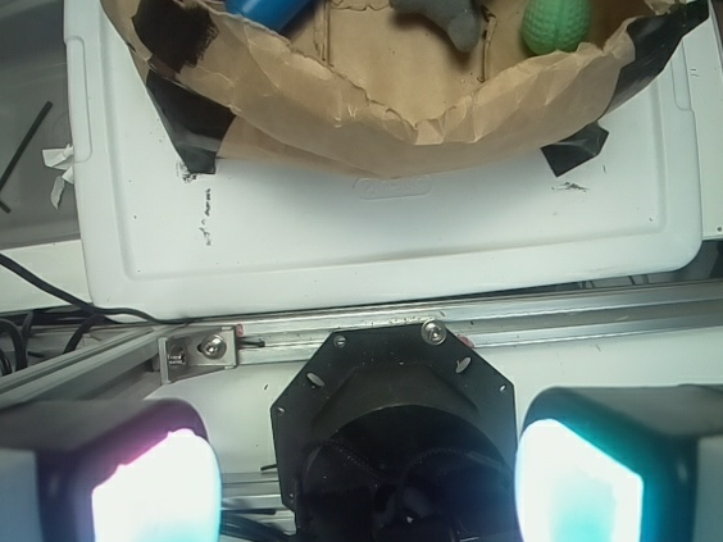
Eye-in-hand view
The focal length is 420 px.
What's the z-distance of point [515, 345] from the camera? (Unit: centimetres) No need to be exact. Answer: It's 28 centimetres away.
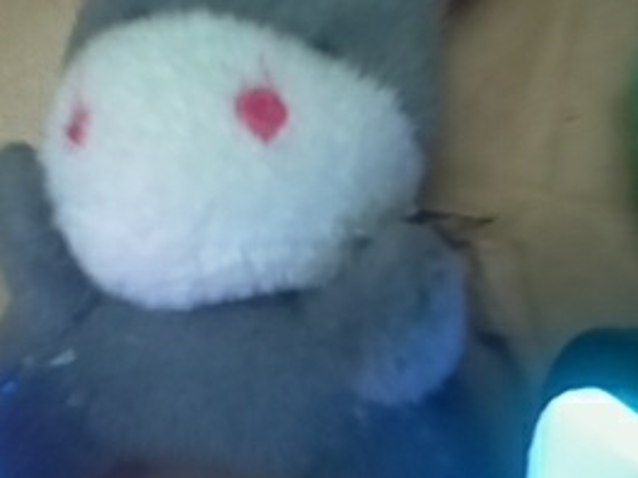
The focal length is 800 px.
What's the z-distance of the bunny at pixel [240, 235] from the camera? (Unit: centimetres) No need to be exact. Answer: It's 7 centimetres away.
